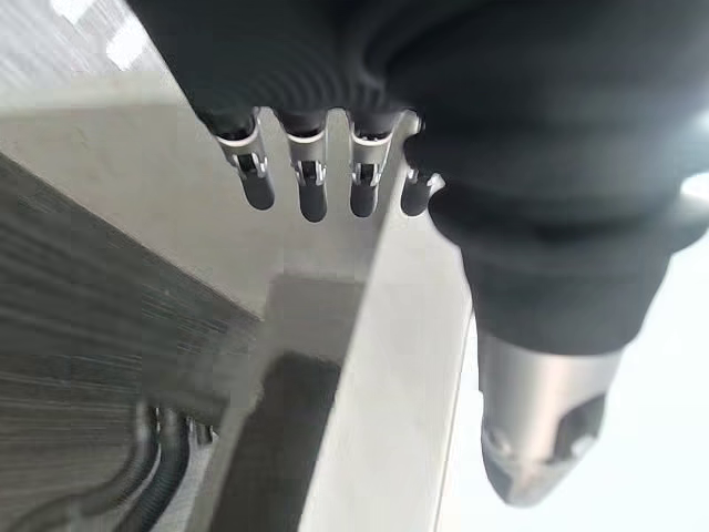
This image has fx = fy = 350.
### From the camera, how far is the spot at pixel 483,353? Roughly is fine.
8 cm.

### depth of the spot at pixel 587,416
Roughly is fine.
7 cm.

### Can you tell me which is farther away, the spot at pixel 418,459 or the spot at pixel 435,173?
The spot at pixel 418,459.

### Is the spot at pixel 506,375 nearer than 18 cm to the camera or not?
Yep.

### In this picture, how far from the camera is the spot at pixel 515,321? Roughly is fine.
7 cm.

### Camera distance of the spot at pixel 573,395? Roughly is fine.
7 cm.

